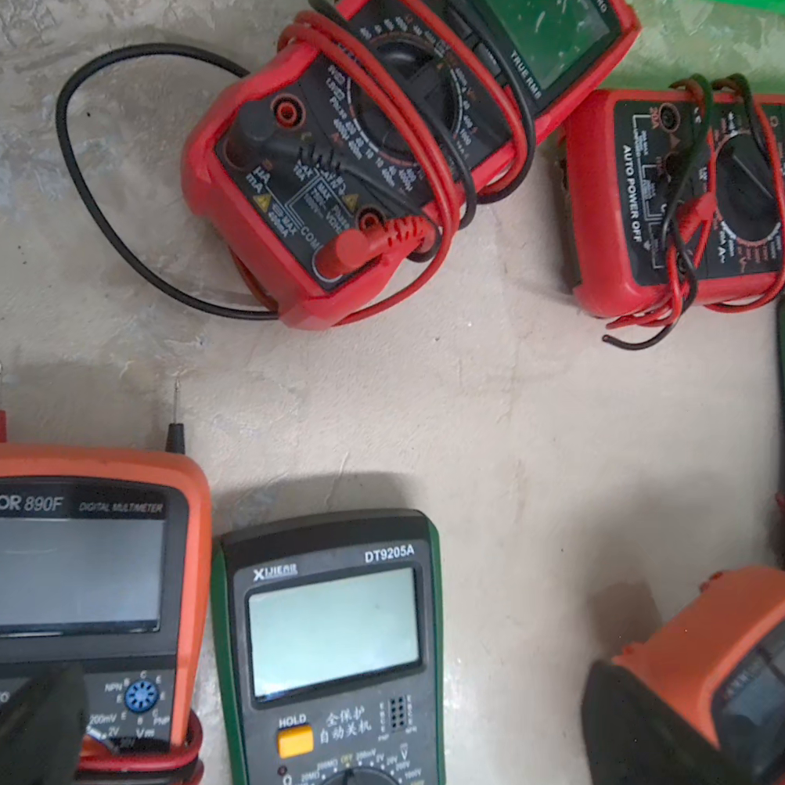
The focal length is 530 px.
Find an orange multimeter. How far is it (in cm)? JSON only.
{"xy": [739, 664], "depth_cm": 19.7}
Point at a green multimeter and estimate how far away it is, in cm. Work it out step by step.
Pixel: (326, 585)
Endpoints: (222, 699), (440, 692)
Size in pixels = √((440 − 222)² + (699 − 692)²) = 218 px
Real size ≈ 8.0 cm
Distance = focal length × real size / size in pixels = 530 × 8.0 / 218 = 19.4 cm
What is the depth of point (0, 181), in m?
0.18
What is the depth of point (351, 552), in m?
0.19
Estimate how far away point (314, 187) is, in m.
0.16
